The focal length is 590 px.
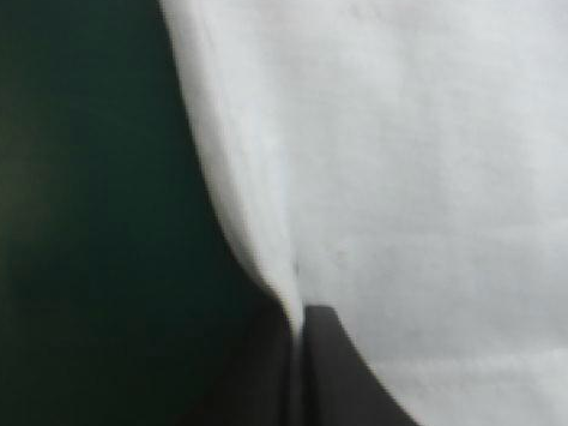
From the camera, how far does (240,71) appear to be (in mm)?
114

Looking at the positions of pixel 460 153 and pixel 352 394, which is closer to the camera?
pixel 352 394

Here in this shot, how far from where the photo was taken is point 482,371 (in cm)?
12.5

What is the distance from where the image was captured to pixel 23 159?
0.343 feet

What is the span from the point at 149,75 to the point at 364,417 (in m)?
0.065

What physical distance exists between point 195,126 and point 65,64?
24 mm

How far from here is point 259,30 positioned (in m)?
0.114

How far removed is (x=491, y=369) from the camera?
125 millimetres

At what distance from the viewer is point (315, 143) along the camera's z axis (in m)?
0.119

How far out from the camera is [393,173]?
0.119 m

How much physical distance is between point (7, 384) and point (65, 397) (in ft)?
0.035

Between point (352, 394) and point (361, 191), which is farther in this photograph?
point (361, 191)

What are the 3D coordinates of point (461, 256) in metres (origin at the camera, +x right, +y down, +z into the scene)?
(0.036, 0.009, 0.121)

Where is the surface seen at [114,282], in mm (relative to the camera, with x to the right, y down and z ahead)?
(-32, 13, 113)

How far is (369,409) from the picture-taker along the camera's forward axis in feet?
0.264

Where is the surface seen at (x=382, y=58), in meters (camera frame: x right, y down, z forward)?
(0.020, -0.031, 0.118)

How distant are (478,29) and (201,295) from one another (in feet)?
0.254

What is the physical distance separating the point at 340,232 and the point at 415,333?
0.026 m

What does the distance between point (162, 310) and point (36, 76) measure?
0.048 meters

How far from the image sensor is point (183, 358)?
12.0 cm
